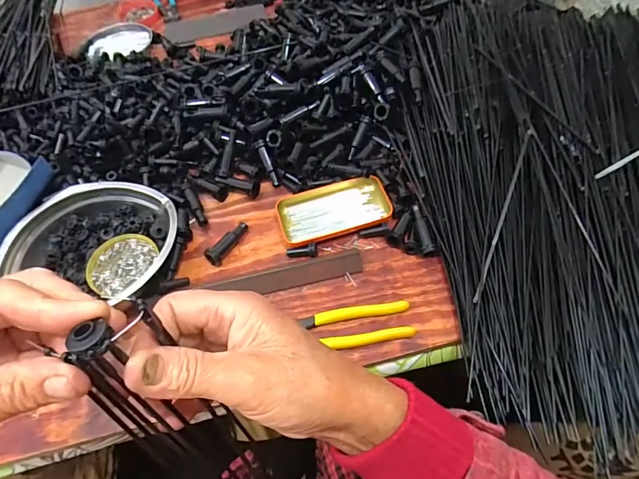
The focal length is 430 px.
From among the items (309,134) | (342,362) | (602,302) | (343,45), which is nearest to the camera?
(342,362)

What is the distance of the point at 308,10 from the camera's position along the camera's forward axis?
33.20 inches

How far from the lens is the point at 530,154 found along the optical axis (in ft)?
1.684

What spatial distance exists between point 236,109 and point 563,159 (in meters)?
0.466

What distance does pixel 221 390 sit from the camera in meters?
0.206

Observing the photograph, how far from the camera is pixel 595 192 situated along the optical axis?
499 millimetres

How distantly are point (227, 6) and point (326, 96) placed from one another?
0.475m

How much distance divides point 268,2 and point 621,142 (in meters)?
0.713

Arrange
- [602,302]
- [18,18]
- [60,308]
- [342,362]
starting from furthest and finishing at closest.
1. [18,18]
2. [602,302]
3. [342,362]
4. [60,308]

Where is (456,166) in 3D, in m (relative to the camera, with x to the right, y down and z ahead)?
(0.178, -0.095, 0.552)

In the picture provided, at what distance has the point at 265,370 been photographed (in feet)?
0.688

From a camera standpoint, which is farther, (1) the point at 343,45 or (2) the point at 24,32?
(2) the point at 24,32

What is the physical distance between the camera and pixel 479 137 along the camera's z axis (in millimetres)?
554

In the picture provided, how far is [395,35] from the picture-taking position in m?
0.667

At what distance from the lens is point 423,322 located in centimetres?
48.3

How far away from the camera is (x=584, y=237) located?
1.575 feet

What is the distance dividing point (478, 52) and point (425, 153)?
185mm

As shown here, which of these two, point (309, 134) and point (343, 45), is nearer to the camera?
point (309, 134)

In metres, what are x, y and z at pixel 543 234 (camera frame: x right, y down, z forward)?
(0.258, -0.005, 0.490)

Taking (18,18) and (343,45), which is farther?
(18,18)

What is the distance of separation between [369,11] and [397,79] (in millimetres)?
252

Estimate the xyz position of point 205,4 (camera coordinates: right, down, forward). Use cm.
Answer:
(-25.2, -51.6, 93.6)

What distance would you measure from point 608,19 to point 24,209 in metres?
0.850
